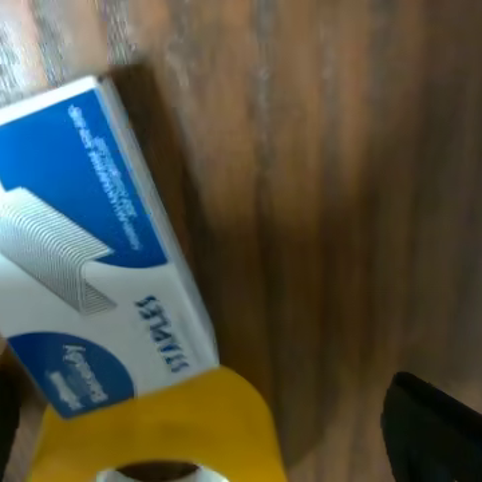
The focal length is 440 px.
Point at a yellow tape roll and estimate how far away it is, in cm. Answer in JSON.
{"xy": [200, 423], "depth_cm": 8.1}
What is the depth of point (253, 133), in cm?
7.3
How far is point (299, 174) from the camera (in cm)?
7.7
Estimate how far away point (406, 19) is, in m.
0.066
